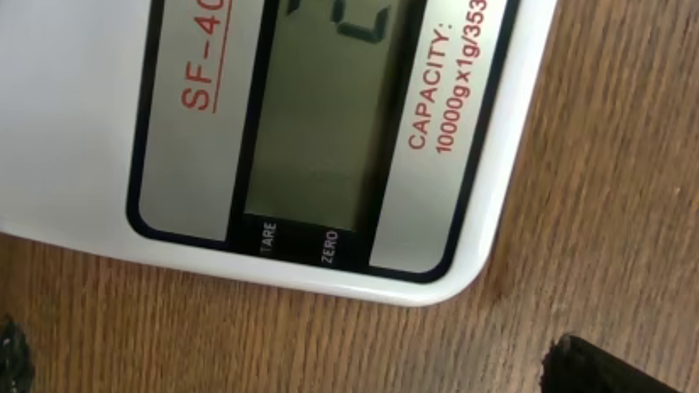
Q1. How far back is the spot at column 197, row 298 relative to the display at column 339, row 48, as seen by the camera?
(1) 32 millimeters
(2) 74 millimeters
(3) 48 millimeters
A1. 1

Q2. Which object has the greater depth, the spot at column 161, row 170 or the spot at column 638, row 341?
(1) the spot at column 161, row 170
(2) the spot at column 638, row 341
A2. 2

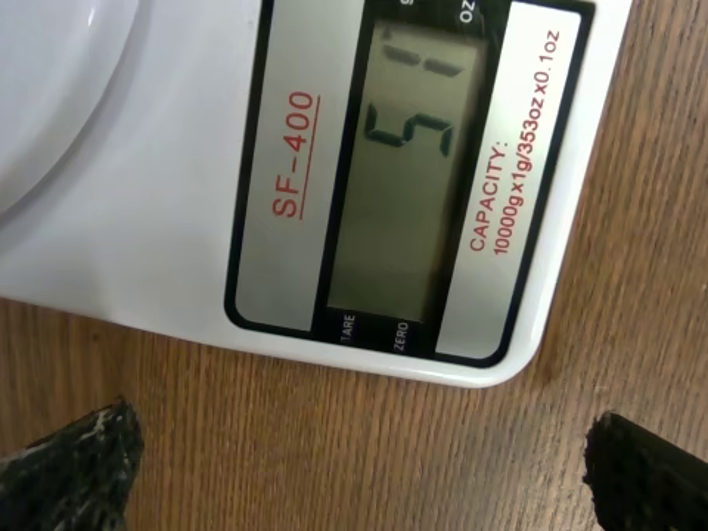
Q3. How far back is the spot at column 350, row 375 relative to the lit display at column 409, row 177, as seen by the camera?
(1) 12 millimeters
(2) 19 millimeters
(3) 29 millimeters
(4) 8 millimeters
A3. 3

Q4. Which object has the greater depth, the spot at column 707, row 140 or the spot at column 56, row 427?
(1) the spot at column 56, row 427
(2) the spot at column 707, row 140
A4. 1

